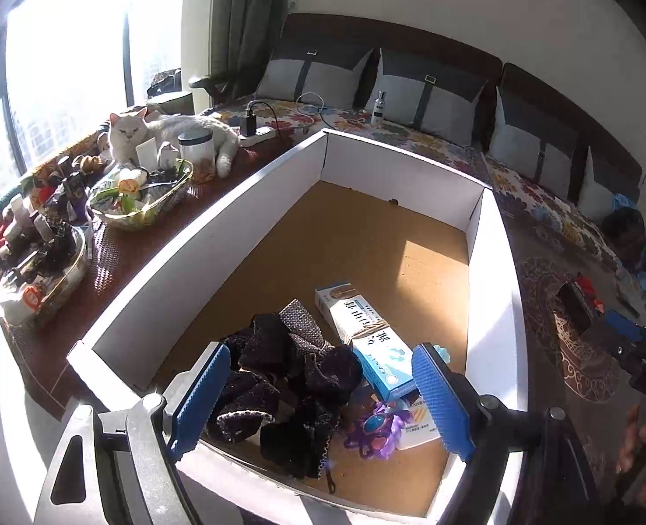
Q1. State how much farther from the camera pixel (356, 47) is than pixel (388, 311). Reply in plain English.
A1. Around 80.9 cm, I think.

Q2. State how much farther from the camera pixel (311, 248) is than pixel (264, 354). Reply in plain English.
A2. Around 18.4 cm, I think.

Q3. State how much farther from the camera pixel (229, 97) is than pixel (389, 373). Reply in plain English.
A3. Around 101.5 cm, I think.

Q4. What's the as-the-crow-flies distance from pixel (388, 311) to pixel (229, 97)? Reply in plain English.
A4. Straight line: 143.8 cm.

